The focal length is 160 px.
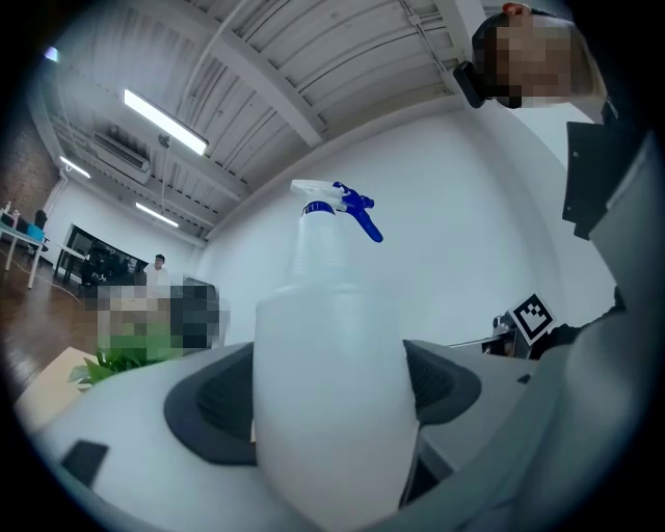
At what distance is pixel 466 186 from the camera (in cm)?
75.0

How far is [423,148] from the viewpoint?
1.031 m

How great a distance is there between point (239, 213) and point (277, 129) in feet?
6.934

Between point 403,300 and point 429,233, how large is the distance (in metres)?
0.419

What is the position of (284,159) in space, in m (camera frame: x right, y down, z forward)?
(-0.923, -2.017, 2.542)

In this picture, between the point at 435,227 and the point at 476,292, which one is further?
the point at 435,227

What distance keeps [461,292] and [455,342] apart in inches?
9.29

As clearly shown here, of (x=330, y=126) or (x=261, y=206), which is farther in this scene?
(x=261, y=206)

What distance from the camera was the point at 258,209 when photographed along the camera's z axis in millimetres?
2639

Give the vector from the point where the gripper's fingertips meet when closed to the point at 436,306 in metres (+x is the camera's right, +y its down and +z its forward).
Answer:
(0.496, 0.139, 0.562)

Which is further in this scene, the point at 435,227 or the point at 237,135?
the point at 237,135

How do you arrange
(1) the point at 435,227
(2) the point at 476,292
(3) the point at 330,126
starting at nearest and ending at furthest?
(2) the point at 476,292
(1) the point at 435,227
(3) the point at 330,126

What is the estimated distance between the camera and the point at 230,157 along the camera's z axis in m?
2.566

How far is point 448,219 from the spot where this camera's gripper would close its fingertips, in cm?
98.3

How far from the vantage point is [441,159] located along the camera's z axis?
2.969ft

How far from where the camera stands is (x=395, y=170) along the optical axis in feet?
3.652

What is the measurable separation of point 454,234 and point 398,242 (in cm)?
32.5

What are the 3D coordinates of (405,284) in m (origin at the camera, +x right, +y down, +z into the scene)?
(0.389, 0.095, 0.795)

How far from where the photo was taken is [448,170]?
84.9 centimetres

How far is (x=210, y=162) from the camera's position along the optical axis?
2570 millimetres

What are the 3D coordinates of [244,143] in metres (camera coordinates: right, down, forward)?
(-1.692, -2.348, 2.304)

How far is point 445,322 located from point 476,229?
0.527 m

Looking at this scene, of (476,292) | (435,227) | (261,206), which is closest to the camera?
(476,292)

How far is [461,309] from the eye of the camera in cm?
59.9

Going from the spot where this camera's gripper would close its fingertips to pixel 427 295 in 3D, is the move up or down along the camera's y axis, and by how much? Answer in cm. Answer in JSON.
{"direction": "down", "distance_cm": 9.3}

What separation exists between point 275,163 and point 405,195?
9.503 ft

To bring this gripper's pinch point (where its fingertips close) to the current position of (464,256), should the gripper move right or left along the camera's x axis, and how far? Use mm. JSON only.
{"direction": "right", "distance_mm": 663}
